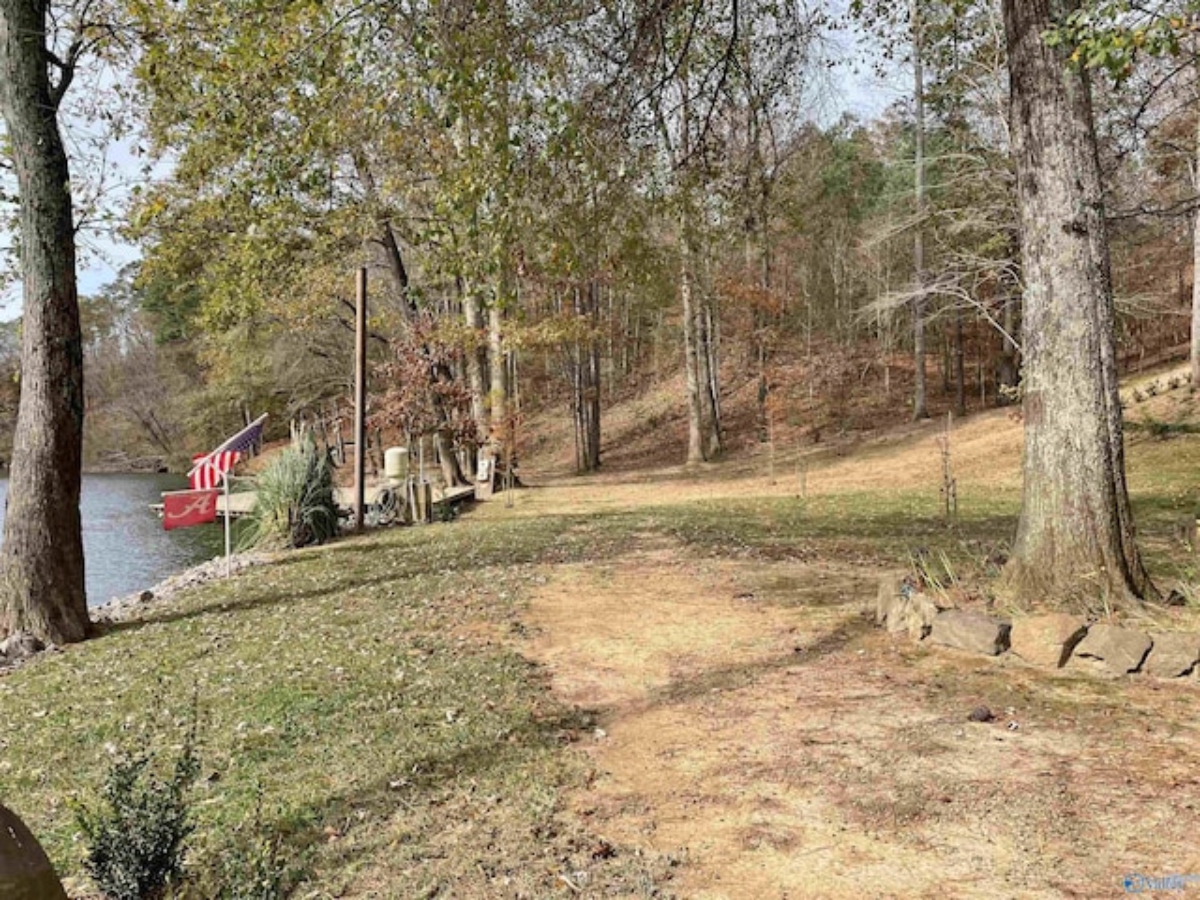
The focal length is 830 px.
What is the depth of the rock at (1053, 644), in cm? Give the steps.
Endpoints: (1009, 633), (1086, 633)
Actual span ≈ 39.5 cm
Span in pixels = 1086 - 1009 = 77 px
Depth = focal length × actual span / span in pixels = 830 × 39.5 / 77 = 425.8 cm
